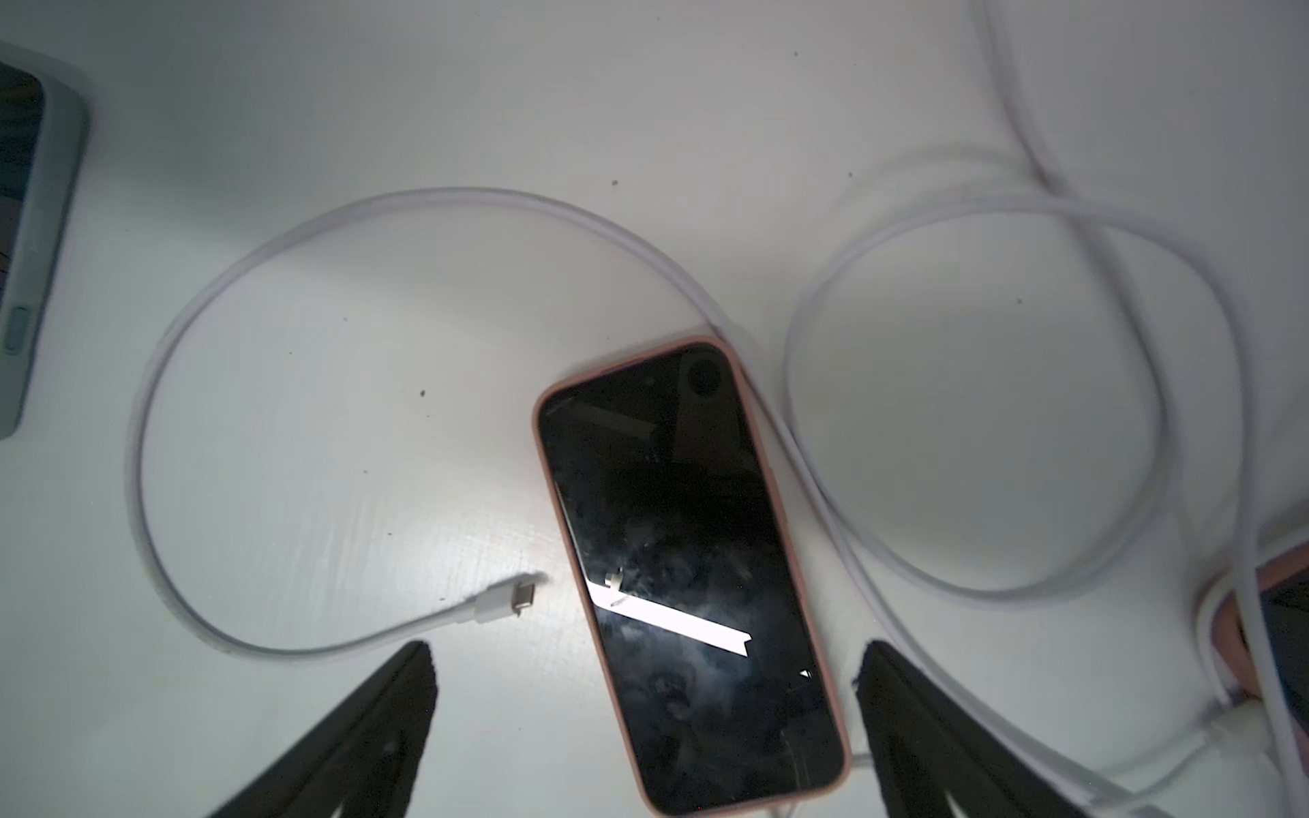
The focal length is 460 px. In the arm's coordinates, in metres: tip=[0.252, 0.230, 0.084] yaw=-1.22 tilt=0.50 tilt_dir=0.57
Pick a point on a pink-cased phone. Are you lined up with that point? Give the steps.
Pink-cased phone: pixel (680, 567)
Spot straight below the gripper: (668, 565)
Offset right in the image ≈ 0.004 m
Offset up in the image ≈ 0.000 m
Image right, in the arm's axes = (cos(yaw), sin(yaw)) = (cos(-1.22), sin(-1.22)) = (0.344, -0.939)
Image up, in the arm's axes = (-sin(yaw), cos(yaw)) = (0.939, 0.344)
Move = offset right × image right + offset up × image up = 0.004 × (0.344, -0.939) + 0.000 × (0.939, 0.344) = (0.001, -0.004) m
Goal = tip + move = (0.252, 0.230) + (0.001, -0.004) = (0.253, 0.226) m
Length of the move = √(0.001² + (-0.004)²) = 0.004 m
Lined up (within 0.02 m)? 0.004 < 0.02, so yes
